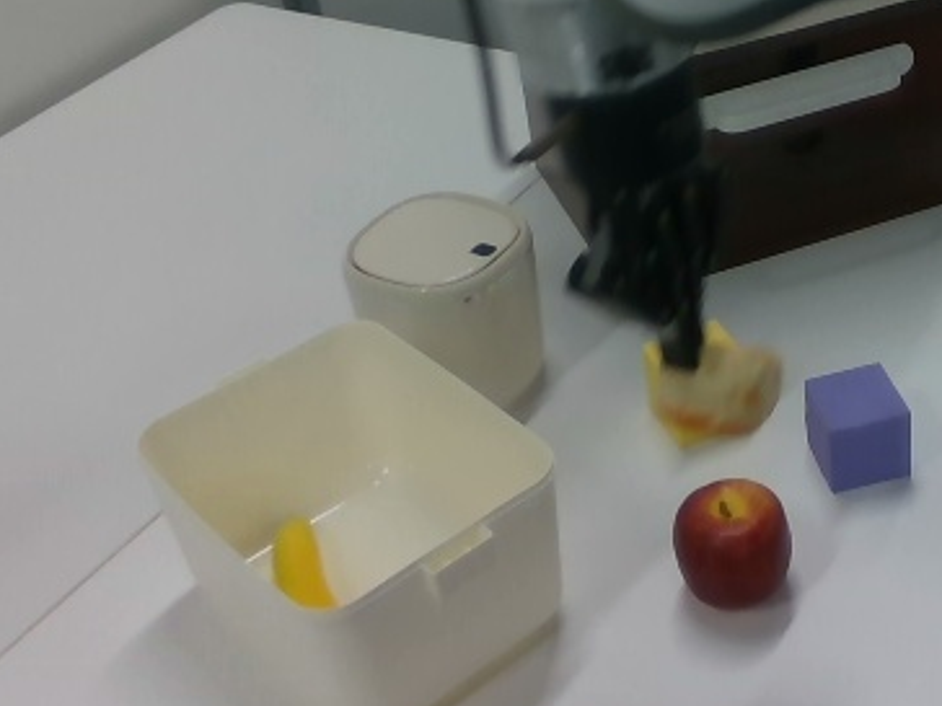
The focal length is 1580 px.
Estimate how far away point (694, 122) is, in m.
0.75
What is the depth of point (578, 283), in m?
0.75
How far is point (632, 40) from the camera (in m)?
0.70
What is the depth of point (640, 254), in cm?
77.1
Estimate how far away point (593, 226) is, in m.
0.76
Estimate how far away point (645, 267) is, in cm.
79.3
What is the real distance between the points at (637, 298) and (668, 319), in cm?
4.2
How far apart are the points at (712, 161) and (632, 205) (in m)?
0.08
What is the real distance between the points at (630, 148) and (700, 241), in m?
0.09
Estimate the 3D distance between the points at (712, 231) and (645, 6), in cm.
25.7
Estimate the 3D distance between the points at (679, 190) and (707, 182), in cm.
3.8
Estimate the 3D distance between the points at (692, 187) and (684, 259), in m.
0.04
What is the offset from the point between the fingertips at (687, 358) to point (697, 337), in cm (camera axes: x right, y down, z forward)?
0.5, -1.2, -0.9
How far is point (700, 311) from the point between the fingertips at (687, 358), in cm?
3.0
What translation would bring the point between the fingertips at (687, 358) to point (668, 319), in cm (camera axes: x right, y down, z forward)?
-0.9, -2.3, -3.3
